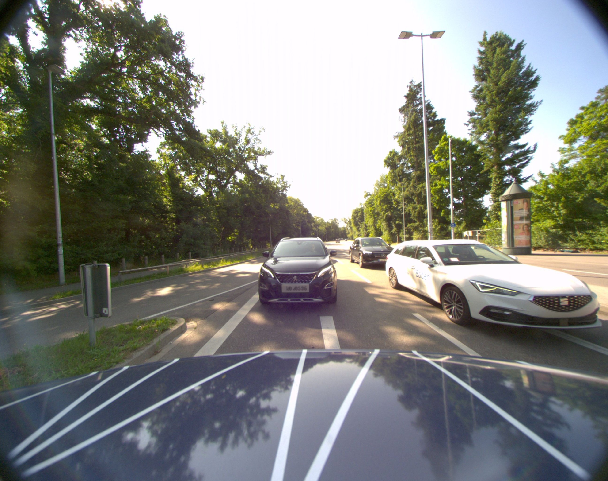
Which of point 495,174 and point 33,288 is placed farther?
point 495,174

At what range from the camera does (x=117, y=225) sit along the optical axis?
545 inches

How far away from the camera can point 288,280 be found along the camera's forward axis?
4.27 m

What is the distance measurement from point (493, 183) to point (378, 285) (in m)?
27.8

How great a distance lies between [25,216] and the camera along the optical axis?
42.5ft

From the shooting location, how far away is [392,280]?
6.45m

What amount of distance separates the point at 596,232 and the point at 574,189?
11.1 ft

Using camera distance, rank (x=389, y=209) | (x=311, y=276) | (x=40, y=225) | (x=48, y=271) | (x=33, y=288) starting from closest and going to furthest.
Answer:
(x=311, y=276)
(x=33, y=288)
(x=48, y=271)
(x=40, y=225)
(x=389, y=209)

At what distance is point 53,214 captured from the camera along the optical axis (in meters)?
11.3

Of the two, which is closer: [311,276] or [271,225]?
[311,276]

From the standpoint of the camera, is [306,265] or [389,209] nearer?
[306,265]

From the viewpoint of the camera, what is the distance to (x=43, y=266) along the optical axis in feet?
33.3

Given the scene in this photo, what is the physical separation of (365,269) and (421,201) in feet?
110

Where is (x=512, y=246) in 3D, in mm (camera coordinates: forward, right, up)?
(15409, 14931, -268)

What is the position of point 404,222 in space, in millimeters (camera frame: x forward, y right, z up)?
(41466, 19376, 3958)

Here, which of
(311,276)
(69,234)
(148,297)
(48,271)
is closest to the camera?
(311,276)

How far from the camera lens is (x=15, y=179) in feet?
31.6

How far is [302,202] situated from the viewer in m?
74.4

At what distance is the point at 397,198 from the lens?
45091 millimetres

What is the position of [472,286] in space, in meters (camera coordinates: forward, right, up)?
(3.39, 2.66, -0.69)

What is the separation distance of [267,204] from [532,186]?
1159 inches

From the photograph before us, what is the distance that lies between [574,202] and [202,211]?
31.4m

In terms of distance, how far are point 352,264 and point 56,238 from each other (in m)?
16.1
